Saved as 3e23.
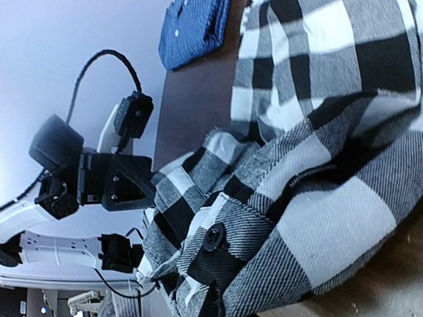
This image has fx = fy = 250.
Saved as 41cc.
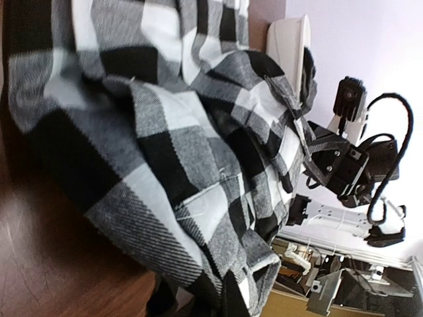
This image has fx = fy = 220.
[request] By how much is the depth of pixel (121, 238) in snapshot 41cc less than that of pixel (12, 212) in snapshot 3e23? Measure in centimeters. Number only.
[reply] 27.3
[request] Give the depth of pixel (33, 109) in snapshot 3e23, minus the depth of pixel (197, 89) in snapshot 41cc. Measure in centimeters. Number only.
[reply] 40.4
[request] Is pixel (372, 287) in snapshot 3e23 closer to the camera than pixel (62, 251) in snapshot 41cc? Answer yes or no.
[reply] No
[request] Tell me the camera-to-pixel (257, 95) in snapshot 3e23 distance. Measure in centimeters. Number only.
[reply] 24.4
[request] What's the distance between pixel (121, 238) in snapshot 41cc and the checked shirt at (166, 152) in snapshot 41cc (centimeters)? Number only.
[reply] 3.8
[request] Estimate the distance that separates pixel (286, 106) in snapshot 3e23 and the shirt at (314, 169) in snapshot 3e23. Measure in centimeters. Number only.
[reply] 9.7
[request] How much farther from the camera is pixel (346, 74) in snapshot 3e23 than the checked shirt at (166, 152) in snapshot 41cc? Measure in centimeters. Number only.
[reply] 5.8
